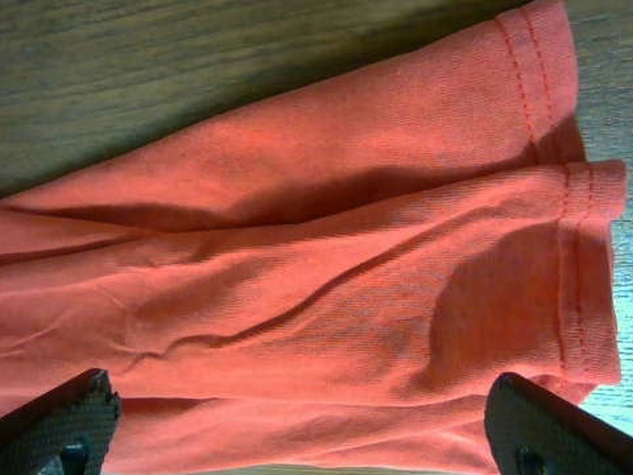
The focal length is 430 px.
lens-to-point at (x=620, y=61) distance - 128mm
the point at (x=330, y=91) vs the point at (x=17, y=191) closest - the point at (x=330, y=91)
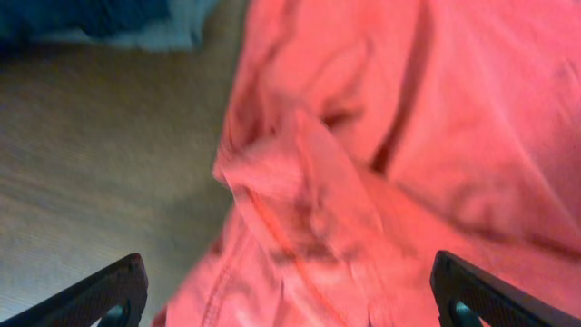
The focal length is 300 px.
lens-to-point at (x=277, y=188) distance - 196mm
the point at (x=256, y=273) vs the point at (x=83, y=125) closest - the point at (x=256, y=273)
